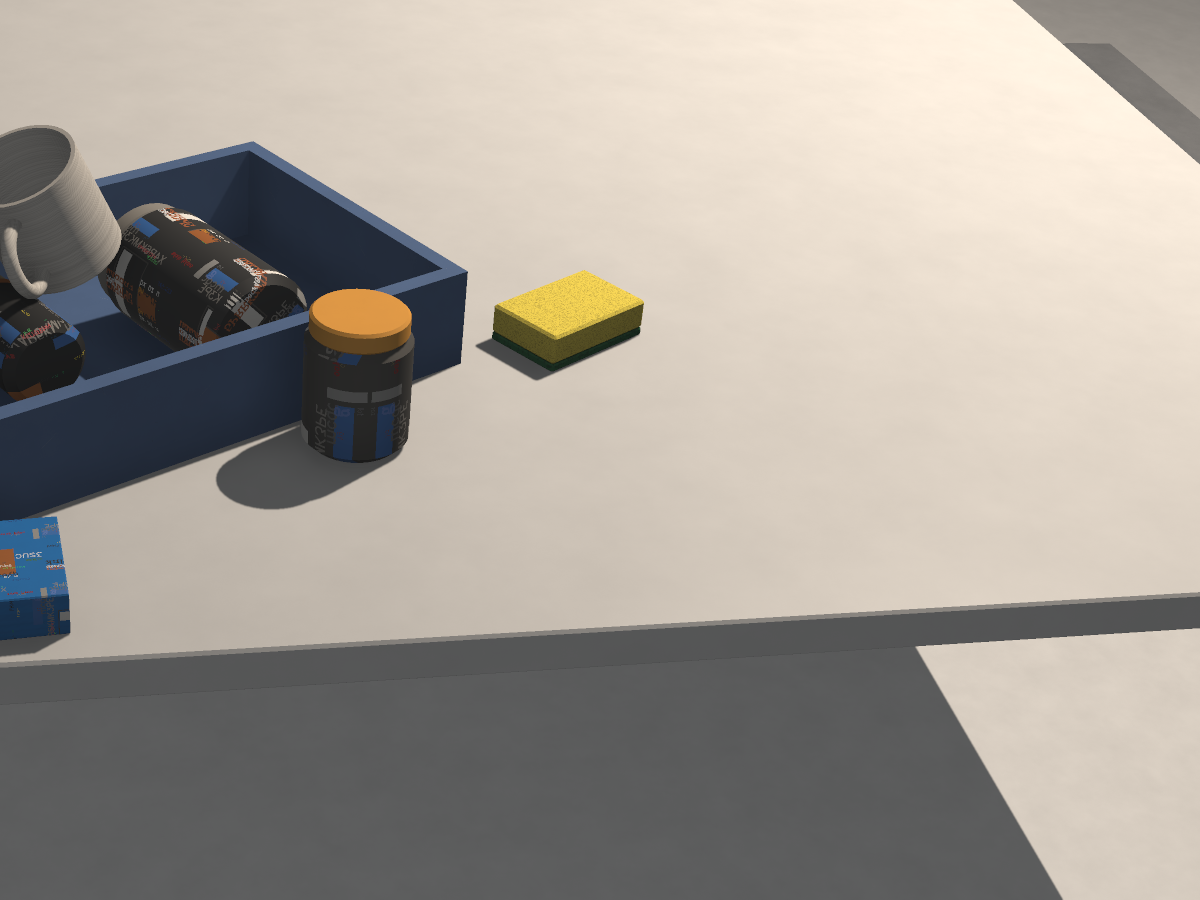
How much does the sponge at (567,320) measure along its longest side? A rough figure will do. about 0.1 m
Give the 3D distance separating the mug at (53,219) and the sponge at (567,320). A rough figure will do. about 0.4 m
